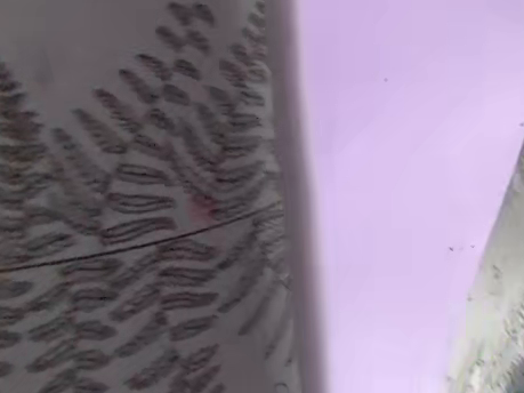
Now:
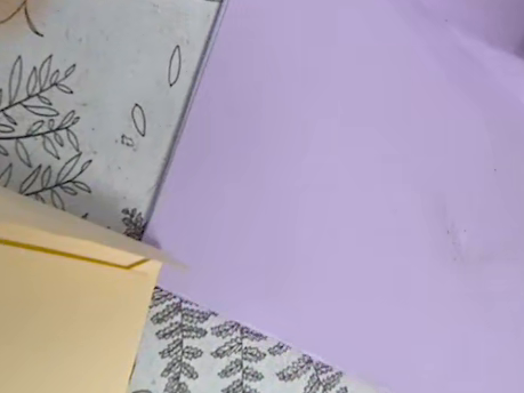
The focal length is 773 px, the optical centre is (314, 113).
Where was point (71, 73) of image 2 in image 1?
out of view
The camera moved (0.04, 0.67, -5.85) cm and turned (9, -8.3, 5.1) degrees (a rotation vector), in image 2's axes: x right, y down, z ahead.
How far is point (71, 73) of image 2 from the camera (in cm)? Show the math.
Match in image 1: out of view, so can't triangulate
Estimated depth ≈ 15.6 cm
